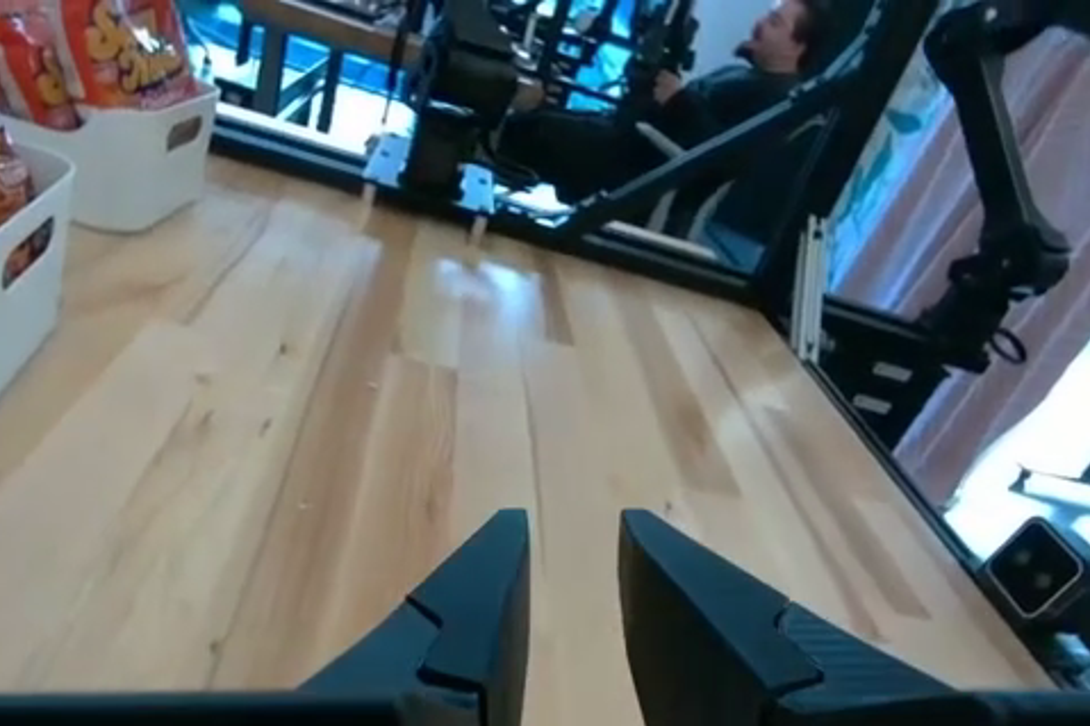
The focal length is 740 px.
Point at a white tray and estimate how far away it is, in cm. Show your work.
Position in the image: (137, 151)
Edge pixels: (112, 110), (134, 231)
Size in the image = √((134 - 112)² + (231 - 110)²) = 123 px
Real size ≈ 7.8 cm
Distance = focal length × real size / size in the image = 740 × 7.8 / 123 = 46.9 cm
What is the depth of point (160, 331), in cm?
40.2
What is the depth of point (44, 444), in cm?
30.3
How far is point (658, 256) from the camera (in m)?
0.786
